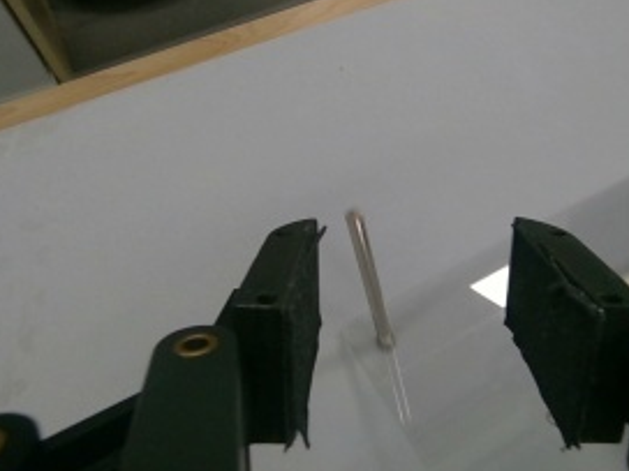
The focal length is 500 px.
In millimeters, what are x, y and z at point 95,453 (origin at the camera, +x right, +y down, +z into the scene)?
(-29, 29, 70)

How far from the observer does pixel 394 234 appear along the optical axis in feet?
0.79

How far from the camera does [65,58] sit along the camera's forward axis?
4.759ft

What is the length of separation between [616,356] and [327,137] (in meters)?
0.23

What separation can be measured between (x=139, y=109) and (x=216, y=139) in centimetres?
6.1

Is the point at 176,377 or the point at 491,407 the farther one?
the point at 491,407

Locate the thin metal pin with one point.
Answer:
(368,278)

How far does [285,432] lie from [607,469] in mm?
148

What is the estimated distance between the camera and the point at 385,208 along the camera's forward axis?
0.825 ft

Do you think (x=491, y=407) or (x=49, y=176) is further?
(x=49, y=176)

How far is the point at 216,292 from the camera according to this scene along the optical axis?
236mm

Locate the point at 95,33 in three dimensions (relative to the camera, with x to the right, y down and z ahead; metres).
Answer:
(-0.651, -0.609, 1.566)

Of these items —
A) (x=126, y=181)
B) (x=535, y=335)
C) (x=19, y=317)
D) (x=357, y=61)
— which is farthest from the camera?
(x=357, y=61)

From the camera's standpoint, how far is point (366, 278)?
0.22m

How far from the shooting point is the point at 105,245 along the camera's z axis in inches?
10.26

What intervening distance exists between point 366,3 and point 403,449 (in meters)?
0.32

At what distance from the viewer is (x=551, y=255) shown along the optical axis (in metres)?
0.08

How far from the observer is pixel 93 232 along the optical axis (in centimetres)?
26.7
